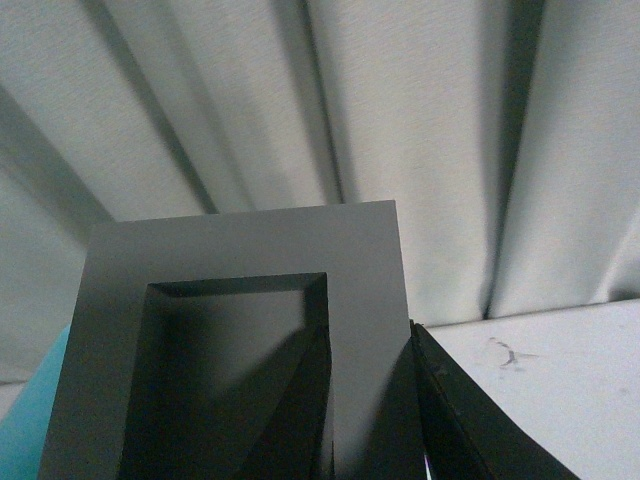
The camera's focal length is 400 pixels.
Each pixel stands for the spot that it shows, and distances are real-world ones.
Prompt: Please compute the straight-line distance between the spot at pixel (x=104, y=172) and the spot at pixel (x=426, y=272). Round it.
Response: 9 inches

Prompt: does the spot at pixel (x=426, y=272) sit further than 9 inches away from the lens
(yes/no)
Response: yes

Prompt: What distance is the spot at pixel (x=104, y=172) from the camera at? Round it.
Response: 9 inches

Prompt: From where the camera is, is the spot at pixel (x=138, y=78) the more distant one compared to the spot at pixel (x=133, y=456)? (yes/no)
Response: yes

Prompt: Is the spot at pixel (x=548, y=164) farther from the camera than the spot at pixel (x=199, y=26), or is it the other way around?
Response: the spot at pixel (x=548, y=164)

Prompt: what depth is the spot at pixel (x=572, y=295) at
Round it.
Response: 13 inches

